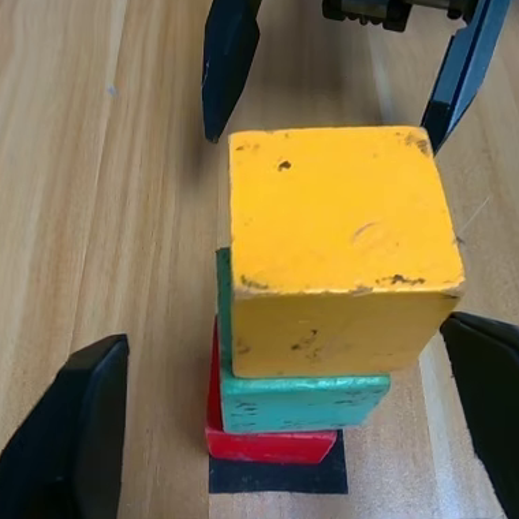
<question>In a nearest-first ordering of the yellow block at (348,276) and the red block at (279,447) by distance from the camera, would placing the red block at (279,447) second be wrong or correct?</question>
<answer>Correct</answer>
<question>In which direction, rightward or leftward from the camera, would a sideways sweep of the yellow block at (348,276) bring it into contact with the green block at (267,403)?</question>
<answer>Leftward</answer>
<question>Sweeping sideways from the photo's centre, which direction gets you to the edge without ever passing the yellow block at (348,276), right or left?</question>
<answer>Left</answer>
